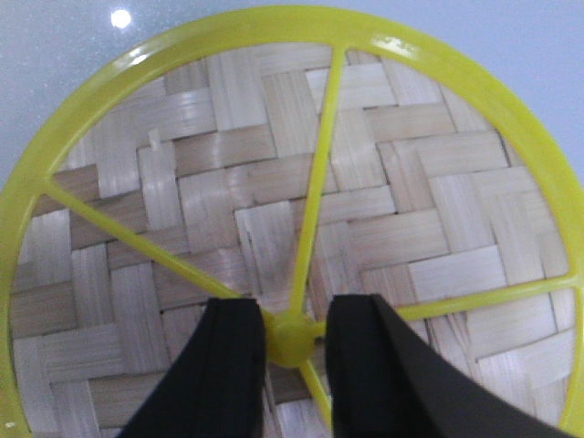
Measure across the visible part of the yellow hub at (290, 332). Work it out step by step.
True size ~ 1.6 cm
Edge pixels: (290, 312), (290, 367)
Apparent size = 367 - 312 = 55 px
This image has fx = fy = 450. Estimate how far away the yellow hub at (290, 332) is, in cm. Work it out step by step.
Depth = focal length * true size / apparent size = 450 * 1.6 / 55 = 13.1 cm
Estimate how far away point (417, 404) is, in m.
0.074
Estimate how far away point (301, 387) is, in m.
0.136
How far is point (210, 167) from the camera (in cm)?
14.7
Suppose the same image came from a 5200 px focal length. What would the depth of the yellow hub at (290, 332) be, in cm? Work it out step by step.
Depth = focal length * true size / apparent size = 5200 * 1.6 / 55 = 151.3 cm
